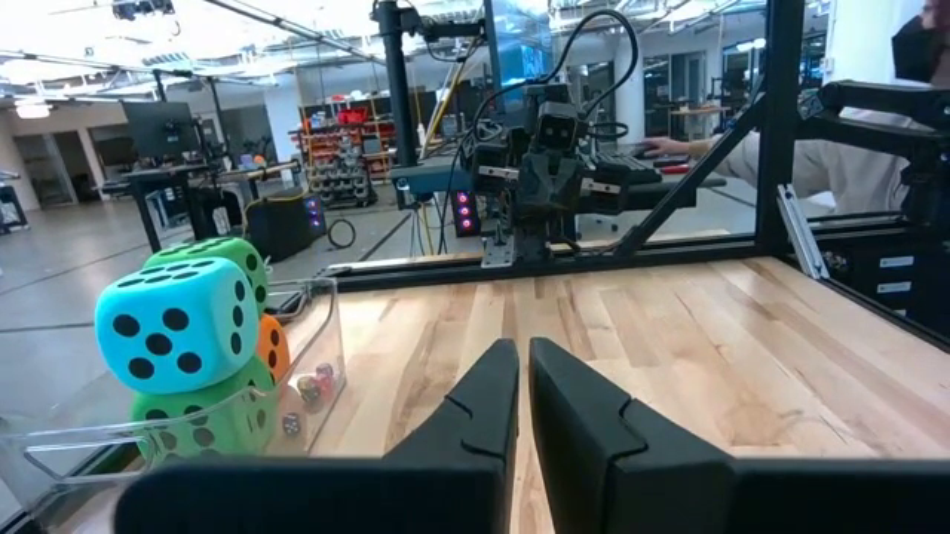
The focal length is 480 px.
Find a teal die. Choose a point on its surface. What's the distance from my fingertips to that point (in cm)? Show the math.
Where the fingertips would meet: at (523, 356), depth ≈ 11.0 cm
Teal die: at (175, 312), depth ≈ 31.7 cm
Ahead = object depth - fingertip depth = 31.7 - 11.0 = 20.7 cm
Right of the fingertips ≈ -21.1 cm
Down from the fingertips ≈ 0.8 cm
Total distance = sqrt(ahead^2 + right^2 + down^2) = sqrt(20.7^2 + (-21.1)^2 + 0.8^2) = 29.6 cm
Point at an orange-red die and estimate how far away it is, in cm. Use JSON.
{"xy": [272, 340], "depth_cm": 48.4}
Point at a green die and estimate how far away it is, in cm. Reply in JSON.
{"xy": [232, 430], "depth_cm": 35.8}
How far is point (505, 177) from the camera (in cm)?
61.9
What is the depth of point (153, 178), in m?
3.87
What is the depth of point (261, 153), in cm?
531.8
